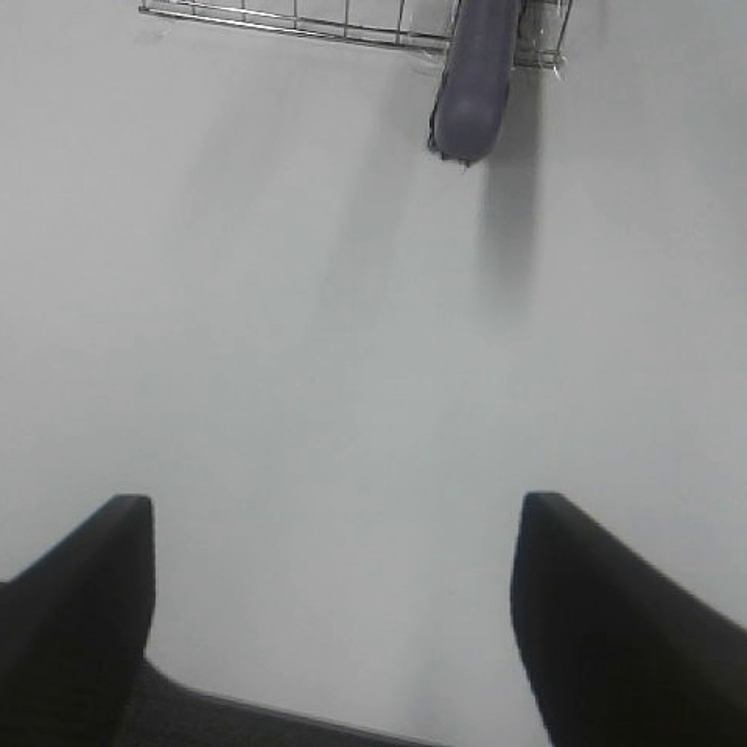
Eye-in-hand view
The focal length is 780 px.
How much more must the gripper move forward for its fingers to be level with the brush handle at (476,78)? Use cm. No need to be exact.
24 centimetres
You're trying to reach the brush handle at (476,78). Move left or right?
Right
